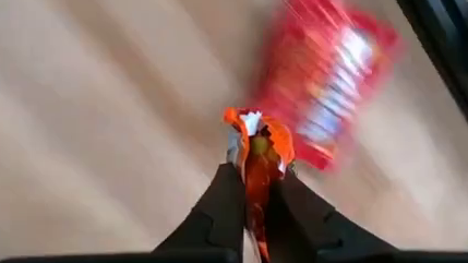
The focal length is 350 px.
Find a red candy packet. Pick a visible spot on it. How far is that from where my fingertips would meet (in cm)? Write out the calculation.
Where the fingertips would meet: at (260, 180), depth ≈ 10.9 cm
Red candy packet: at (332, 49), depth ≈ 17.5 cm
Forward = object depth − fingertip depth = 17.5 − 10.9 = 6.6 cm
Right of the fingertips ≈ 4.2 cm
Down from the fingertips ≈ -5.3 cm
Total distance = √(forward² + right² + down²) = √(6.6² + 4.2² + (-5.3)²) = 9.4 cm
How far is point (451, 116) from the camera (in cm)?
21.0
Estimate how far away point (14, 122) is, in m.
0.16
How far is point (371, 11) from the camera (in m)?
0.19
